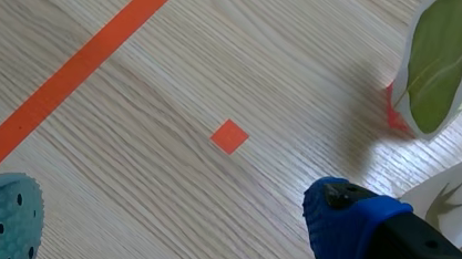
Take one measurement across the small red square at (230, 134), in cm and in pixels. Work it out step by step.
Physical size ≈ 2.0 cm
Opposite edges: (219, 147), (238, 127)
Size in pixels = sqrt((238 - 219)^2 + (147 - 127)^2) = 28 px
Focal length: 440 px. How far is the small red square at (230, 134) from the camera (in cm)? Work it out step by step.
Distance = focal length * physical size / size in pixels = 440 * 2.0 / 28 = 31.4 cm
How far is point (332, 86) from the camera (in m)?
0.327
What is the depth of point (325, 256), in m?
0.114
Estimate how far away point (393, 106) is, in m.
0.308
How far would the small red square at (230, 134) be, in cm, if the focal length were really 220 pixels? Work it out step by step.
Distance = focal length * physical size / size in pixels = 220 * 2.0 / 28 = 15.7 cm
